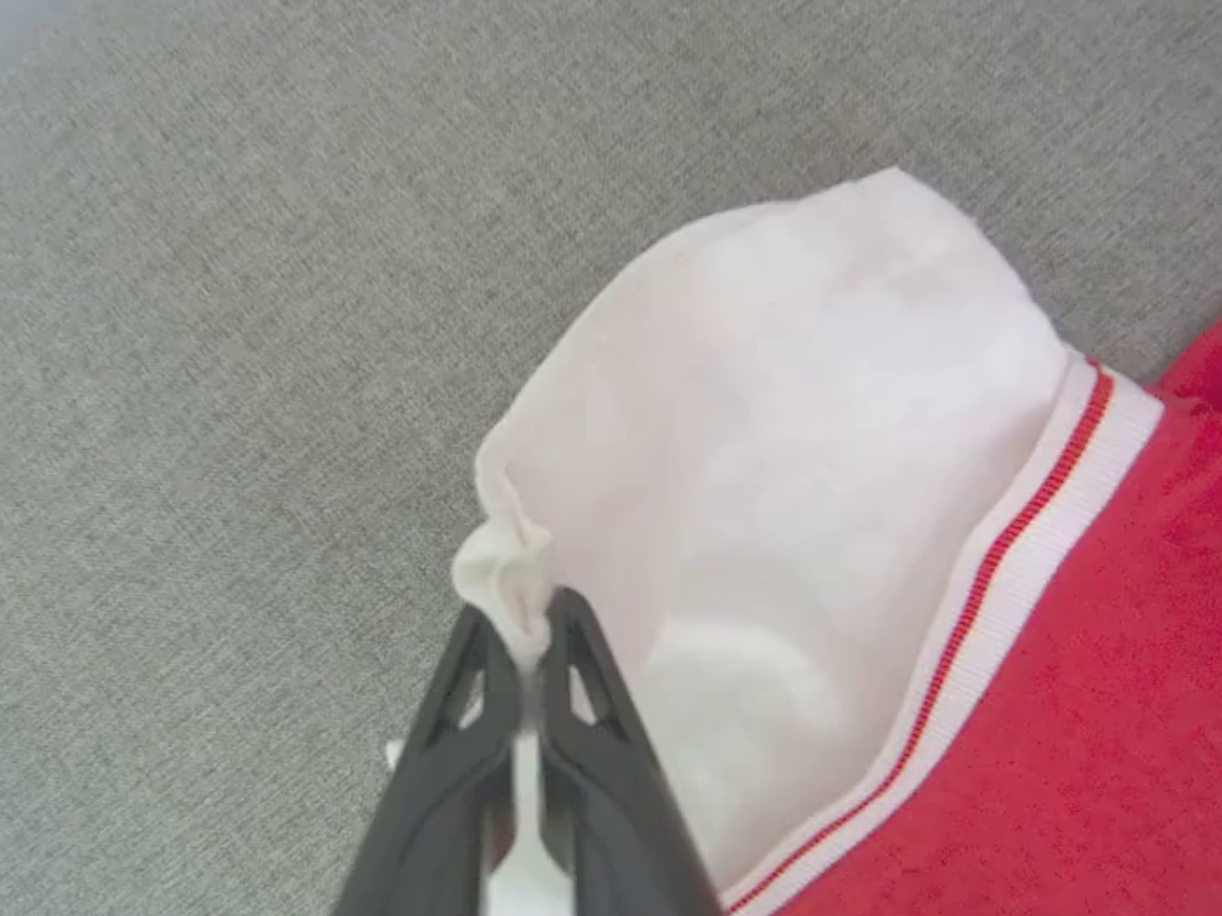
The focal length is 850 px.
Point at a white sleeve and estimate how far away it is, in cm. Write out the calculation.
Pixel: (807, 461)
Edge pixels: (609, 287), (922, 639)
Span in pixels = √((922 - 609)² + (639 - 287)²) = 471 px
True span ≈ 8.5 cm
Distance from the camera = focal length · true span / span in pixels = 850 · 8.5 / 471 = 15.3 cm
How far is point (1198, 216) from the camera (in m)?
0.16
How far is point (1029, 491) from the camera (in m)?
0.15
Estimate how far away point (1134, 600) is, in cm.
15.4
